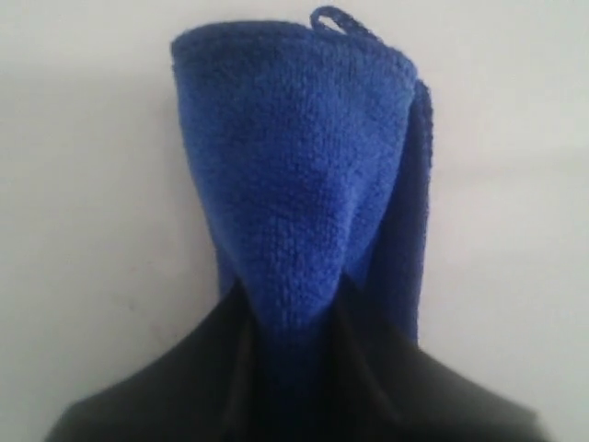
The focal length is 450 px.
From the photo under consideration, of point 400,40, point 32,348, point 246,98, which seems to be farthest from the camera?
point 400,40

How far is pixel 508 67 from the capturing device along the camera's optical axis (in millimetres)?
191

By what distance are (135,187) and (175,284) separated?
3.2 centimetres

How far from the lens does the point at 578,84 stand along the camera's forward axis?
8.00 inches

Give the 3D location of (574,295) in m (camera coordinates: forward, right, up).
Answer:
(0.191, 0.118, -0.039)

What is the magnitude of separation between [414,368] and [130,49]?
12.2 centimetres

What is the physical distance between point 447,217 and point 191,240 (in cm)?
9.6

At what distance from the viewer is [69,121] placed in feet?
0.439

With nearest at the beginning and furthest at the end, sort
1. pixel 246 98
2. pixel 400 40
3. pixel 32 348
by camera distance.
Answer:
pixel 246 98
pixel 32 348
pixel 400 40

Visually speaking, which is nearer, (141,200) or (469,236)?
(141,200)

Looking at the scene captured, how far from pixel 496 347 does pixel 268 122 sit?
137 millimetres

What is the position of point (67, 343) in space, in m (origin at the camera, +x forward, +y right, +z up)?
(0.129, -0.063, -0.040)

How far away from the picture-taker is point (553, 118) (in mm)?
196

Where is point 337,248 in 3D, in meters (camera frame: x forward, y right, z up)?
(0.101, 0.010, -0.011)

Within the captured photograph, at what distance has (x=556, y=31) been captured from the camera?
0.202 m

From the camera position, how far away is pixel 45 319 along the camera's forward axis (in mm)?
128

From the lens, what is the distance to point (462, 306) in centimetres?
17.2

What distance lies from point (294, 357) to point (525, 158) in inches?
5.58

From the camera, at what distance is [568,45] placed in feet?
0.668

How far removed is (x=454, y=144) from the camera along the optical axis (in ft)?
0.584

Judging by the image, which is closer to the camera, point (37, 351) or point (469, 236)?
point (37, 351)

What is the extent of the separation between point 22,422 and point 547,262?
192 millimetres

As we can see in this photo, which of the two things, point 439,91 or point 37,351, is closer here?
point 37,351
